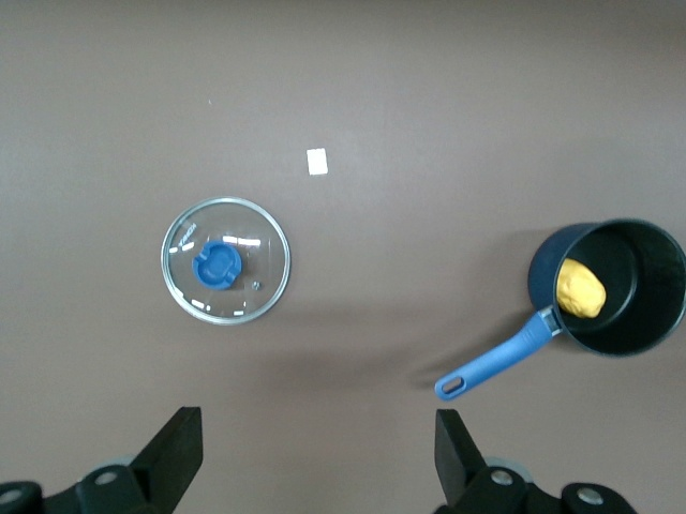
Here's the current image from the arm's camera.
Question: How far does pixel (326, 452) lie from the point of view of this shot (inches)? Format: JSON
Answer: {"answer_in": 23}

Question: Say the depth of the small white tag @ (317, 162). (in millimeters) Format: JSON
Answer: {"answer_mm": 554}

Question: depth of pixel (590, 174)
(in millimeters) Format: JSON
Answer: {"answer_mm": 564}

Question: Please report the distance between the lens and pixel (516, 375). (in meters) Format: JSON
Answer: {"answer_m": 0.59}

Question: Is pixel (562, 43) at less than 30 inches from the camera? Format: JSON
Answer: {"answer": true}

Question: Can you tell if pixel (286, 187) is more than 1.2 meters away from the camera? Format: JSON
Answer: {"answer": false}

